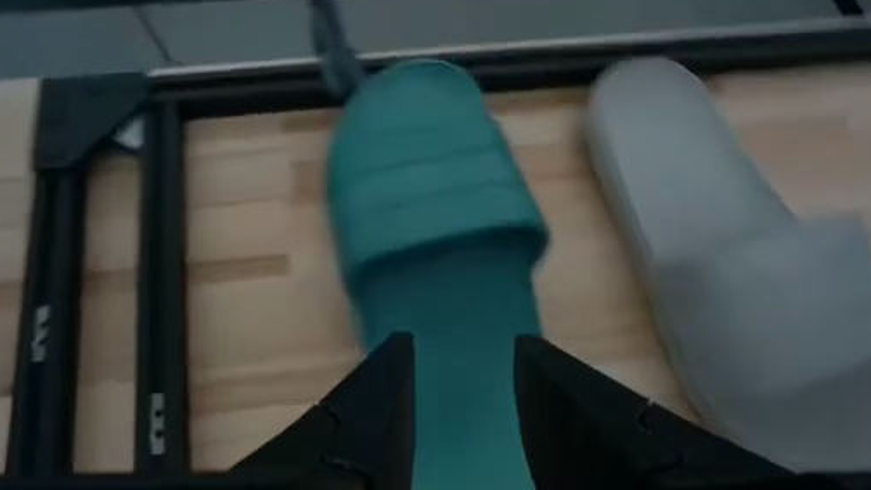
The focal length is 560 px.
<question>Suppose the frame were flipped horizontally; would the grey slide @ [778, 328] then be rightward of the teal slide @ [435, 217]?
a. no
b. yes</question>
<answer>a. no</answer>
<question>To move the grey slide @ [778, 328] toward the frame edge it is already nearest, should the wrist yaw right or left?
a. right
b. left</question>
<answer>b. left</answer>
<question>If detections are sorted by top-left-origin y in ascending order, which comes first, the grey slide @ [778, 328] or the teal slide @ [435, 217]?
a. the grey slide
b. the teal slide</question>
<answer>b. the teal slide</answer>
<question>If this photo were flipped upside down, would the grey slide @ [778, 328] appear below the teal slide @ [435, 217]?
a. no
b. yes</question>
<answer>a. no</answer>
